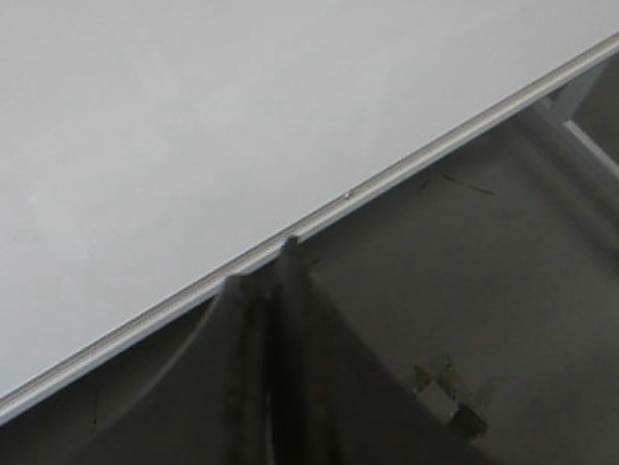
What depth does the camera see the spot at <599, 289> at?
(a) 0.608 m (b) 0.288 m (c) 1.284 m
c
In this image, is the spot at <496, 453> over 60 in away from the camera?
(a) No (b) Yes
a
